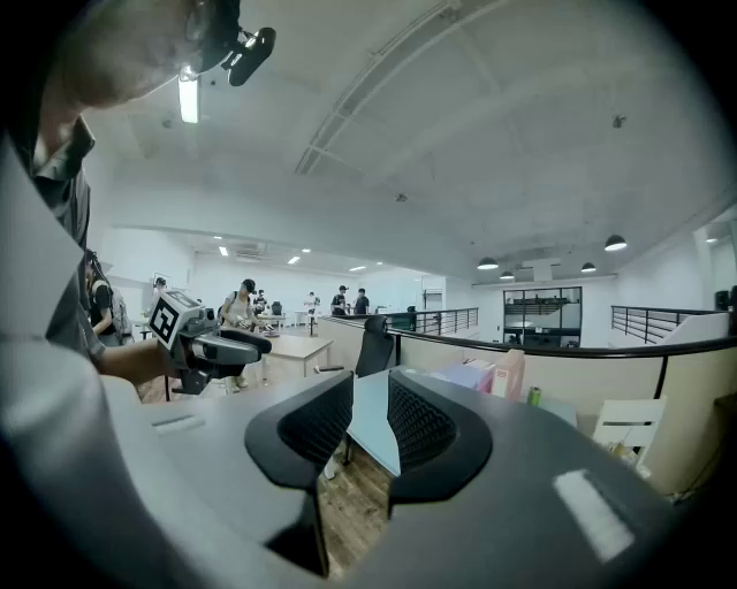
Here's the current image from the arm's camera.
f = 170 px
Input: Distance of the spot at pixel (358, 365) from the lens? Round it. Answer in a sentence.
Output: Relative to the camera, the spot at pixel (358, 365) sits at a depth of 5 feet.
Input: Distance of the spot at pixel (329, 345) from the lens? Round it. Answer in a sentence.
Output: Relative to the camera, the spot at pixel (329, 345) sits at a depth of 7 feet.
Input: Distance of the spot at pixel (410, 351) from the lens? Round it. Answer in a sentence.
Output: Relative to the camera, the spot at pixel (410, 351) sits at a depth of 4 feet.
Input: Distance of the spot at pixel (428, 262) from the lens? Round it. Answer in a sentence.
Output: Relative to the camera, the spot at pixel (428, 262) sits at a depth of 14 feet.
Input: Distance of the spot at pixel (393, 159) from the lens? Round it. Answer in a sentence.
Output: Relative to the camera, the spot at pixel (393, 159) sits at a depth of 8 feet.
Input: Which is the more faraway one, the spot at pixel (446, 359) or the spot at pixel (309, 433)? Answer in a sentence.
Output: Of the spot at pixel (446, 359) and the spot at pixel (309, 433), the one sitting further away is the spot at pixel (446, 359).
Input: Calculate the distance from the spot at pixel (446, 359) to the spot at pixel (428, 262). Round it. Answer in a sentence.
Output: The estimated distance from the spot at pixel (428, 262) to the spot at pixel (446, 359) is 13 feet.
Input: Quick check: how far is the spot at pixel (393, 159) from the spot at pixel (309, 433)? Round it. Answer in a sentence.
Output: The distance separating the spot at pixel (393, 159) and the spot at pixel (309, 433) is roughly 10 feet.
